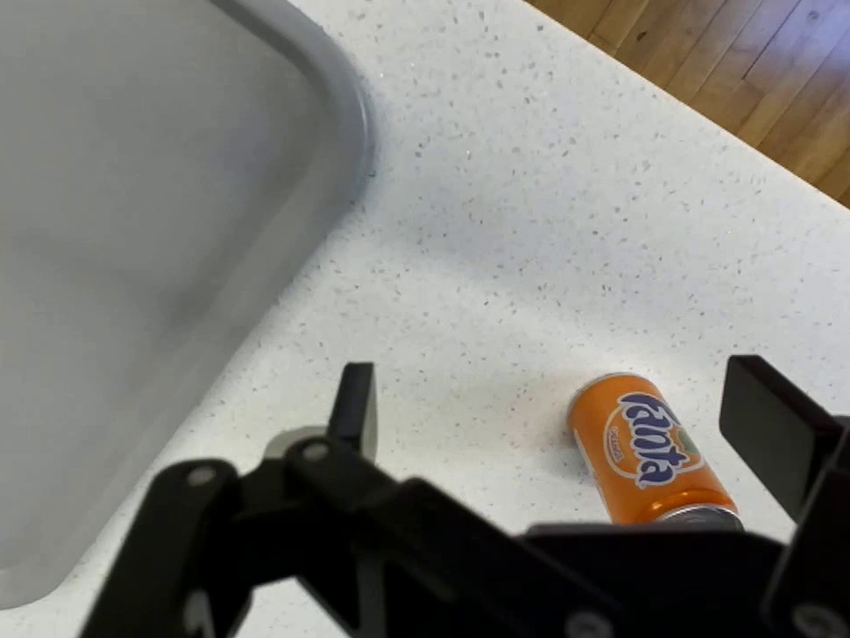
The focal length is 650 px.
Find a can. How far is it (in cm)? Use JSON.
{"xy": [643, 448], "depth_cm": 32.4}
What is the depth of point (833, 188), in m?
1.343
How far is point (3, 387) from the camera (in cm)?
34.3
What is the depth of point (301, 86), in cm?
28.0
